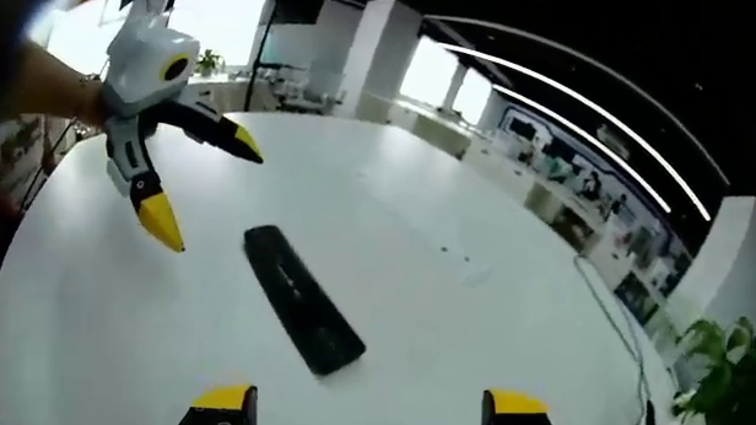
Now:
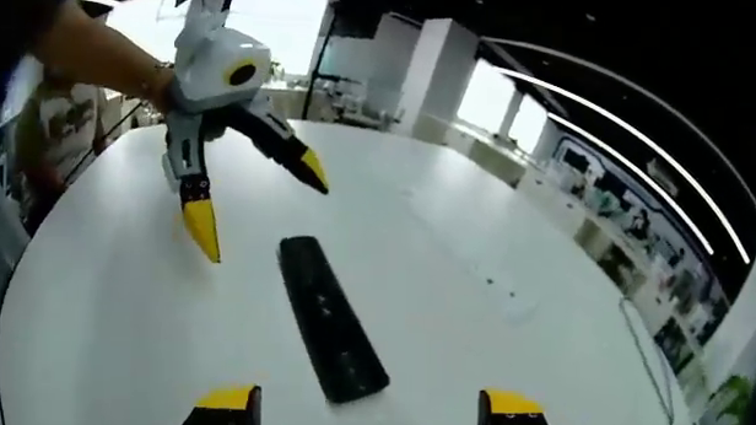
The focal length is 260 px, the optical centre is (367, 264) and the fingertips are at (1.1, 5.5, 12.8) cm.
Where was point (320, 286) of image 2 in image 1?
[288, 271]
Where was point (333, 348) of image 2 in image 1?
[309, 324]
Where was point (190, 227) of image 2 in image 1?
[148, 224]
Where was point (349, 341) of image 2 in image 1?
[323, 317]
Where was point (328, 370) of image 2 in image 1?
[308, 345]
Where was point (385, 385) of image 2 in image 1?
[362, 352]
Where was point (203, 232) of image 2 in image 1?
[161, 225]
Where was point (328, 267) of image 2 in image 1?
[293, 252]
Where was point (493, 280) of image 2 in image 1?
[447, 248]
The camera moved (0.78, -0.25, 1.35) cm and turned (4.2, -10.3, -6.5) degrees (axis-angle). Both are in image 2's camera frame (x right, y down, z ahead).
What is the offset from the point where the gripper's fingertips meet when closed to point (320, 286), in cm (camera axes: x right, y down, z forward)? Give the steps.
Same point in image 1: (288, 271)
Lens distortion: too large to triangulate
Estimated depth ≈ 20.0 cm
Right of the camera = (x - centre x) * depth / focal length = (320 - 367) * 20.0 / 260 = -3.6 cm
Down from the camera = (y - centre y) * depth / focal length = (286 - 264) * 20.0 / 260 = 1.7 cm
From the fingertips = (right, down, depth) - fingertips = (-3.6, 1.7, 20.0) - (1.1, 5.5, 12.8) = (-4.7, -3.8, 7.2) cm
Between the fingers? no
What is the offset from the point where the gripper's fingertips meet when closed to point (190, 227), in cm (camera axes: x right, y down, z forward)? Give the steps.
Same point in image 1: (148, 224)
Lens distortion: too large to triangulate
Estimated depth ≈ 16.0 cm
Right of the camera ≈ -13.2 cm
Down from the camera ≈ -2.7 cm
From the fingertips = (right, down, depth) - fingertips = (-13.2, -2.7, 16.0) - (1.1, 5.5, 12.8) = (-14.3, -8.2, 3.2) cm
Between the fingers? no
